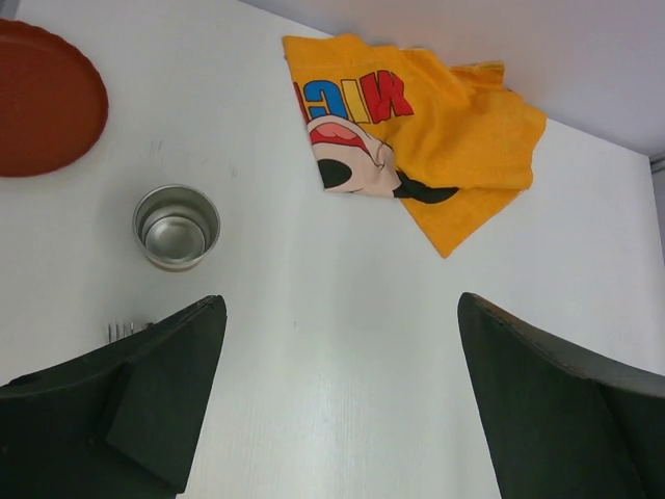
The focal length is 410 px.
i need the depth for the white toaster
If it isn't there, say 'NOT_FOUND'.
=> NOT_FOUND
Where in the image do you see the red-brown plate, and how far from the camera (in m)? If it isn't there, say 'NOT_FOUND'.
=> column 42, row 99, 0.431 m
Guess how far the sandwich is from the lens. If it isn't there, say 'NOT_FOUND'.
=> NOT_FOUND
